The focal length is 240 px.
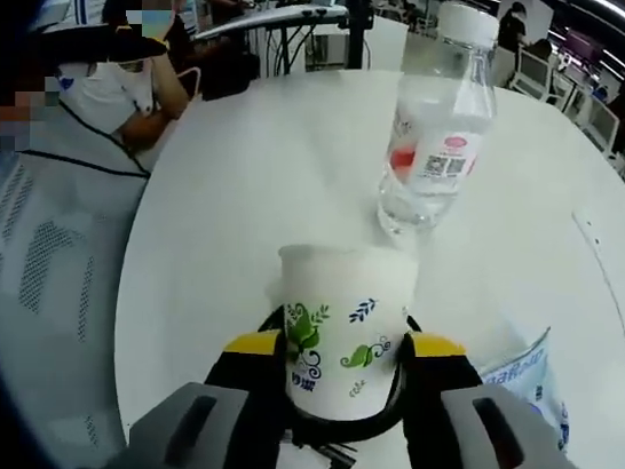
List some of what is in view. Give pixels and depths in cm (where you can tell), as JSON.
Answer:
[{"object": "water bottle", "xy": [436, 122]}, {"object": "white table", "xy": [218, 213], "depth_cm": 22.1}, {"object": "paper cup", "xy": [345, 328], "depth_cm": 9.0}]

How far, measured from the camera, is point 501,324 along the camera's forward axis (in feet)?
0.46

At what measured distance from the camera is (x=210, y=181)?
0.25 m

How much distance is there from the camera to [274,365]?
0.254 ft

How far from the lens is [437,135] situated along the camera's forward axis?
0.11 metres

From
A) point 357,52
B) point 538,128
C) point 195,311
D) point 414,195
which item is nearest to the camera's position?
point 414,195

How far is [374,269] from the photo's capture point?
92 mm

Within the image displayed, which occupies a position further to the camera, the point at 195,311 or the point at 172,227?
the point at 172,227

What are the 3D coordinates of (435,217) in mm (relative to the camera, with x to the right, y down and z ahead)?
(95, -13, 170)

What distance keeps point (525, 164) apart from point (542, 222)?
123 mm

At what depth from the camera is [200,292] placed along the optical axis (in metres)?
0.18

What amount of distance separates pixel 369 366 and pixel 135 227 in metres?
0.27

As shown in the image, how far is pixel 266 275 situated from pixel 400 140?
5.34 inches

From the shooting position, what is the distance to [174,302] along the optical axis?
6.79 inches

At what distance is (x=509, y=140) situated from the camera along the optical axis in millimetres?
284

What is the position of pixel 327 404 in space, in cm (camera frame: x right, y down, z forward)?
(0.5, 7.9, 9.2)

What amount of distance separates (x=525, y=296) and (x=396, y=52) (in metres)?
1.99

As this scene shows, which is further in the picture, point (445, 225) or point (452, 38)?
point (445, 225)
